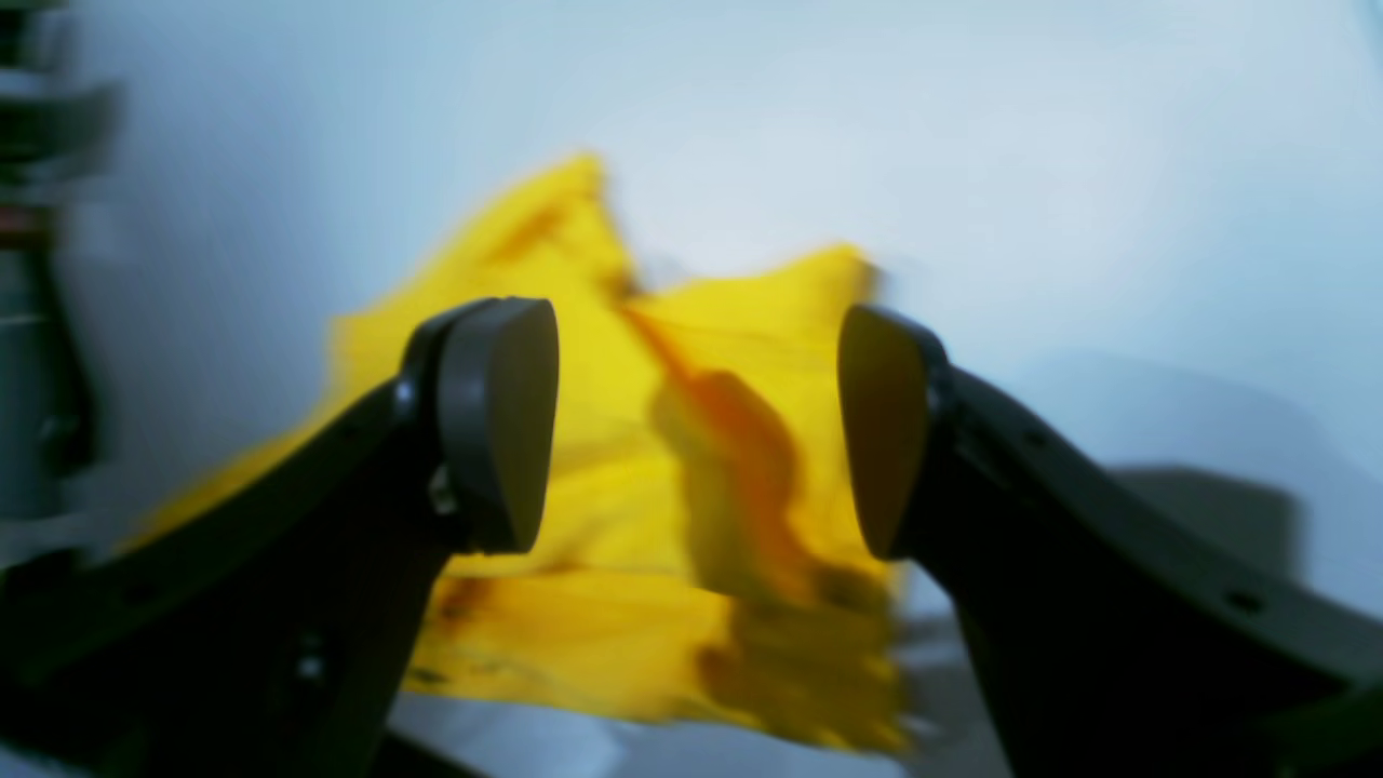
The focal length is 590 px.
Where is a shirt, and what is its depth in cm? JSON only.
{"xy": [606, 605], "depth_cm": 23.2}
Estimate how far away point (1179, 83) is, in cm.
12.2
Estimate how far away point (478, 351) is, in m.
0.080
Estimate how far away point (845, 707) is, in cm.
17.4
